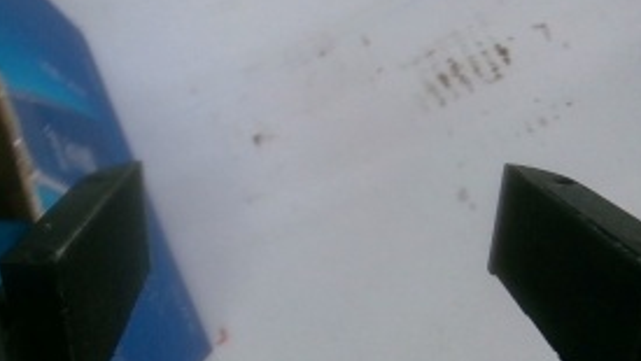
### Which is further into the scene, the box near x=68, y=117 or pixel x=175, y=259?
Pixel x=175, y=259

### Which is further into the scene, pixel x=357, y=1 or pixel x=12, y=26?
Pixel x=357, y=1

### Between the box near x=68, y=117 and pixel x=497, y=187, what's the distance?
26.9 centimeters

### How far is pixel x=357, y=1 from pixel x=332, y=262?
18.4 centimeters

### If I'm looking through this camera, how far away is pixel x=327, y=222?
34.3 centimeters

